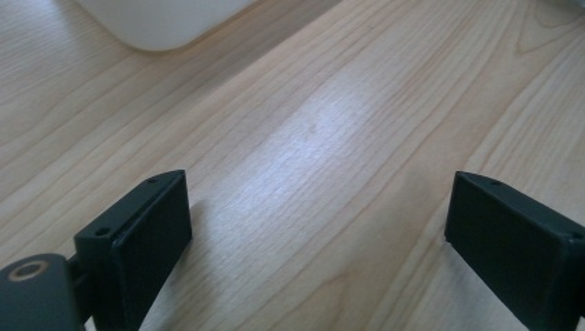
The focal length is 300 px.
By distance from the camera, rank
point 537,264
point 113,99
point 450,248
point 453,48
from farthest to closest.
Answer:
point 453,48 > point 113,99 > point 450,248 > point 537,264

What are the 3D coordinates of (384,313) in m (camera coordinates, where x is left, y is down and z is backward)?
(-0.029, 0.046, -0.092)

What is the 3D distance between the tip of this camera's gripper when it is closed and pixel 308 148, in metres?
0.014

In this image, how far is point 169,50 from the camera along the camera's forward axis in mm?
136

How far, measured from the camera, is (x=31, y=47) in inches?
5.27

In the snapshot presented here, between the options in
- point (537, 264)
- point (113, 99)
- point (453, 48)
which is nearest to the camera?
point (537, 264)

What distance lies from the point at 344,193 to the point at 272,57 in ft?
0.236

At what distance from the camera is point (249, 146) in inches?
4.55

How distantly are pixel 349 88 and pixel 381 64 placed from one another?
2.3 centimetres

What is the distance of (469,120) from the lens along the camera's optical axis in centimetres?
12.6

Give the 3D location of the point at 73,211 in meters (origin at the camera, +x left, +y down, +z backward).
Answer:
(0.075, 0.016, -0.102)

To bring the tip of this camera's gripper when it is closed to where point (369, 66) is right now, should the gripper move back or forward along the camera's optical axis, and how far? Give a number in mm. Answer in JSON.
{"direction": "forward", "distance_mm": 25}

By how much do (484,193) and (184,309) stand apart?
0.090 meters

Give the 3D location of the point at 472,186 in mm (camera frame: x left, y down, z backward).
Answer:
(-48, 6, -78)

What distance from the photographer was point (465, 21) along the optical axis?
0.155 metres

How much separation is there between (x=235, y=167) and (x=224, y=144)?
1.1cm

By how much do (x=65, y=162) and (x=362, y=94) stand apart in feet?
0.393

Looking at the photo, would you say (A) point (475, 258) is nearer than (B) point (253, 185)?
Yes

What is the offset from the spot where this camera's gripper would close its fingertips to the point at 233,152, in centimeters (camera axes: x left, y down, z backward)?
(3.3, -1.1, -0.2)

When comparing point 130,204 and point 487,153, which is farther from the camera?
point 487,153

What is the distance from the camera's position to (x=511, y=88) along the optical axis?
13.5 centimetres

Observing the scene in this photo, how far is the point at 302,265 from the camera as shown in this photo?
0.319 ft

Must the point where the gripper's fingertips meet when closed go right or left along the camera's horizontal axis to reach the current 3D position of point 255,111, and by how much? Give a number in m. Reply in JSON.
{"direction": "left", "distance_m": 0.025}

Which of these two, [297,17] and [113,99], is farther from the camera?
[297,17]

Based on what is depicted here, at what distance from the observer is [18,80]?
4.93 inches

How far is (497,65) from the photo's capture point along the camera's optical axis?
0.465 ft

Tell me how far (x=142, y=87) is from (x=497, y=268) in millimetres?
138
